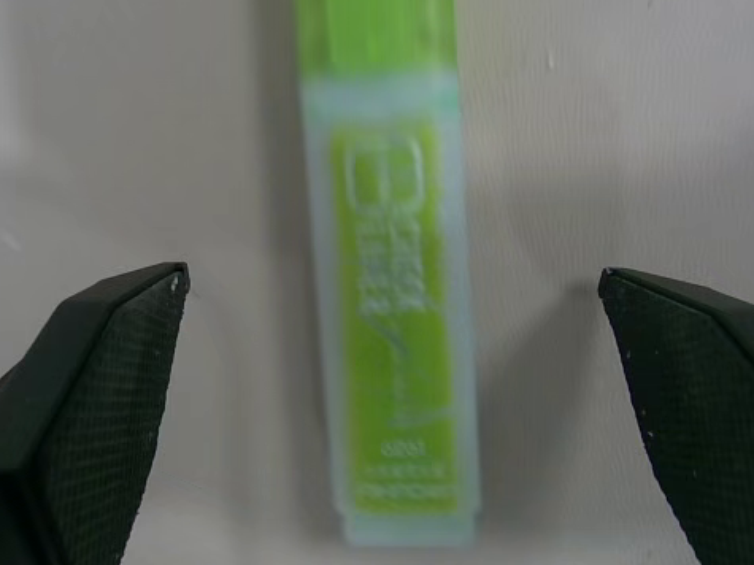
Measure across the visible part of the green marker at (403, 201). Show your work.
True size ≈ 2.2 cm
Edges: (313, 206), (462, 198)
Size in the image = √((462 - 313)² + (206 - 198)²) = 149 px
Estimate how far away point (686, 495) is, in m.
0.08
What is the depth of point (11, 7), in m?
0.12
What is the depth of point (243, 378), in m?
0.11
